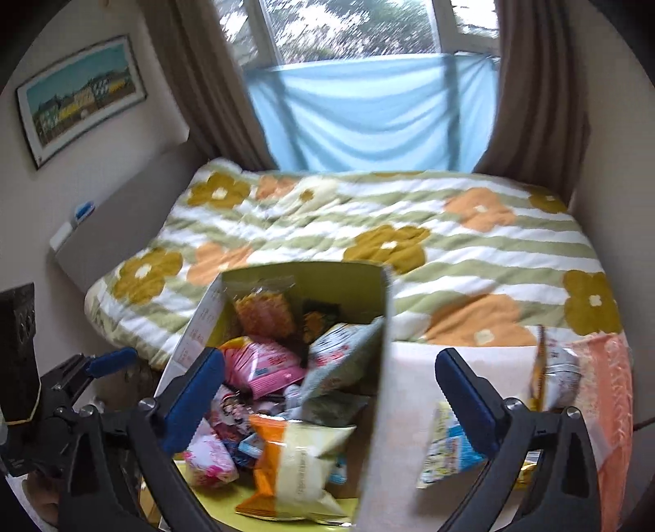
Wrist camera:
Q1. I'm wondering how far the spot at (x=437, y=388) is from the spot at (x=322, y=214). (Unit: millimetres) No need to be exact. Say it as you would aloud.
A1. Seven hundred seventy-six millimetres

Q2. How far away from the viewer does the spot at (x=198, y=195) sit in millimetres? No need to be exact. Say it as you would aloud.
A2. One thousand twenty-five millimetres

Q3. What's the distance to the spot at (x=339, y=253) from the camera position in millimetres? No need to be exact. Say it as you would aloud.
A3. Seven hundred seventy-six millimetres

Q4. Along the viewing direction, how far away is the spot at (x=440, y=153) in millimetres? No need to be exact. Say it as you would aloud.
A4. One thousand one hundred thirty-four millimetres

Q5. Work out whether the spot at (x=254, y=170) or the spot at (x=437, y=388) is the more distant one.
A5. The spot at (x=254, y=170)

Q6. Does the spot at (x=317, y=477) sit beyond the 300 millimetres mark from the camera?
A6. Nope

